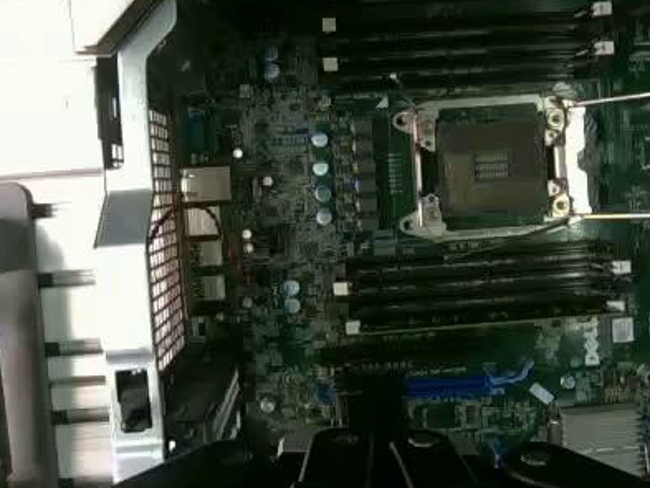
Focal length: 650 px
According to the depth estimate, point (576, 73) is 342 mm from the camera.
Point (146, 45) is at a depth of 213 mm.
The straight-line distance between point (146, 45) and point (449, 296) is 211 mm.
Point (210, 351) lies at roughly 328 mm from the camera.
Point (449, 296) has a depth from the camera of 354 mm.
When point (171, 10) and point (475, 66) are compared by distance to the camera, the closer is point (171, 10).
